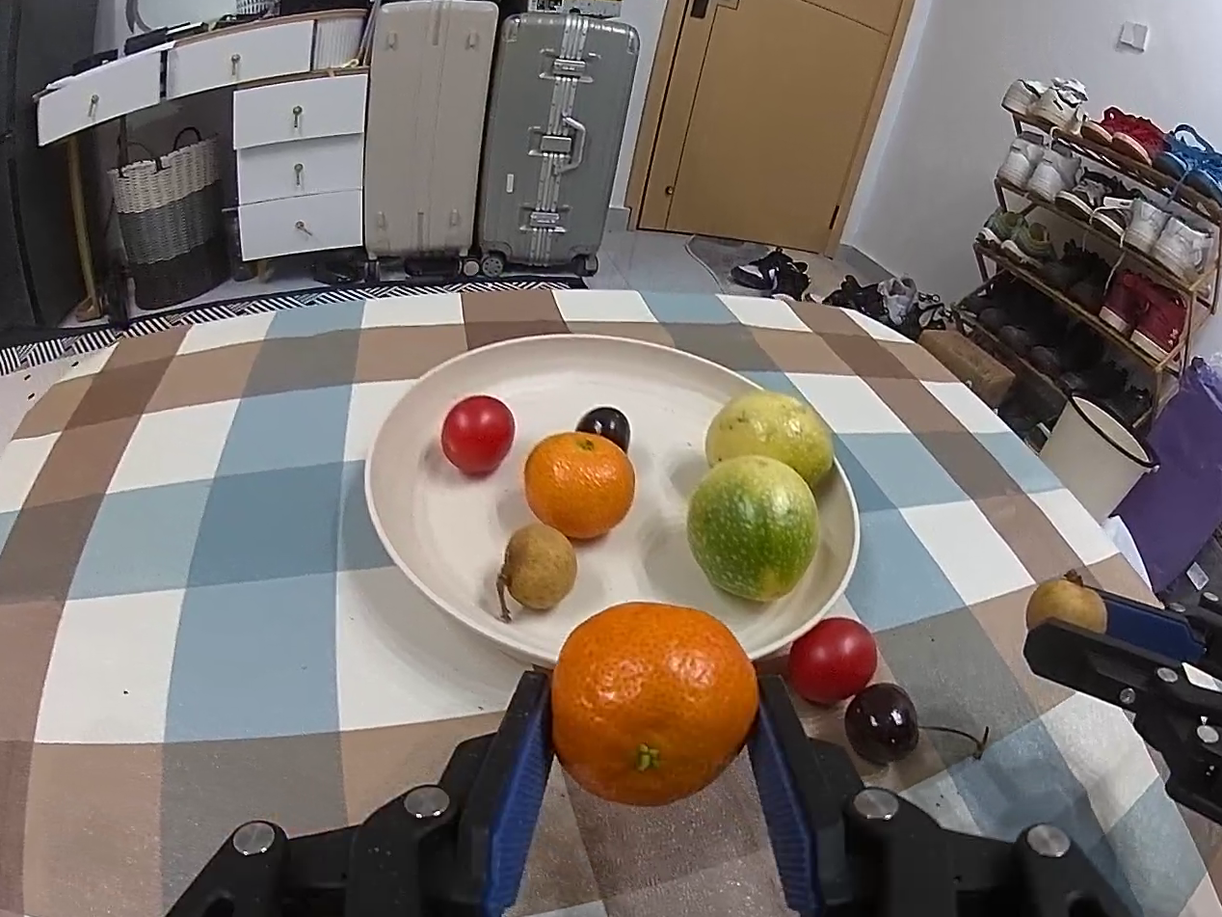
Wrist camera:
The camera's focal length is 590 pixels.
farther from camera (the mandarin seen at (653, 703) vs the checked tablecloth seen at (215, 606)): the checked tablecloth
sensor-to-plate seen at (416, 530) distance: 8 inches
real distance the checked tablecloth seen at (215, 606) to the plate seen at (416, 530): 3 inches
